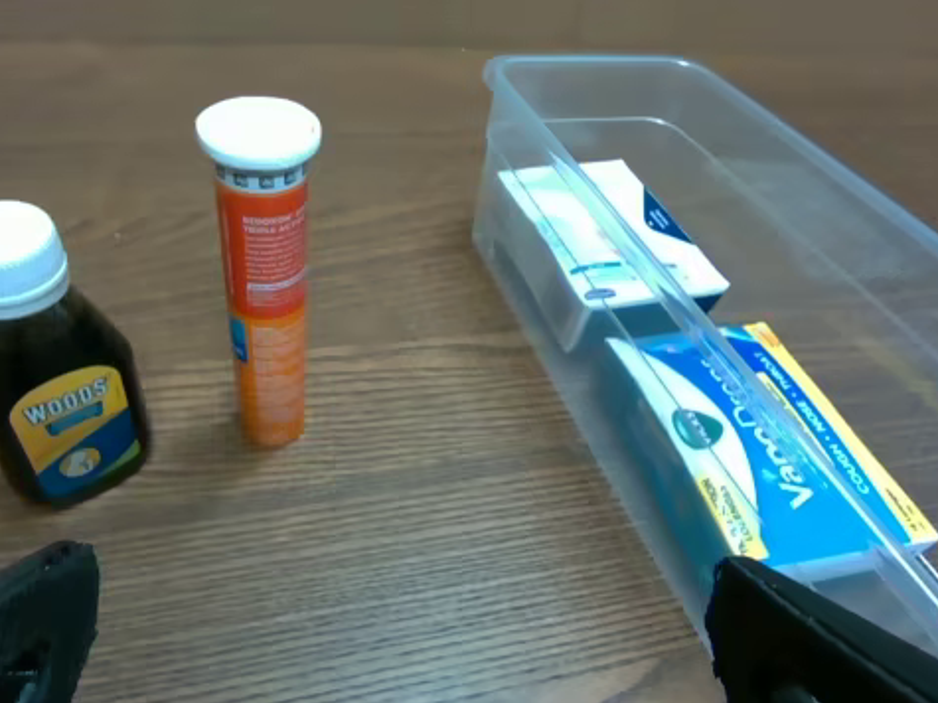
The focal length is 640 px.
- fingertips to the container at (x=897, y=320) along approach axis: 17 cm
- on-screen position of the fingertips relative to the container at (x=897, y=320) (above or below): below
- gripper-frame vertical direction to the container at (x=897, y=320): down
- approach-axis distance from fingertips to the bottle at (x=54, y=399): 10 cm
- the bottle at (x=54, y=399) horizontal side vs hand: left
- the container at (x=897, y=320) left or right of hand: right
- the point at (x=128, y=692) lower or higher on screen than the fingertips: lower
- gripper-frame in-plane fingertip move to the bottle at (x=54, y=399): 11 cm to the left, then 3 cm down
